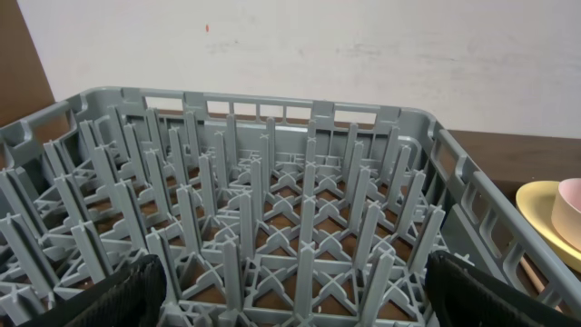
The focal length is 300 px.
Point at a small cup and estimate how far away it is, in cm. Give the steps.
Pixel: (566, 216)
Opposite edges: (566, 180), (566, 240)
Size in pixels = 240 - 180 = 60 px
Physical size ~ 7.2 cm
Distance = focal length * physical size / size in pixels = 300 * 7.2 / 60 = 36.0 cm
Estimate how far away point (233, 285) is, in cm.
21.6
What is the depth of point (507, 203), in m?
0.24
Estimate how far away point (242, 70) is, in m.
0.57
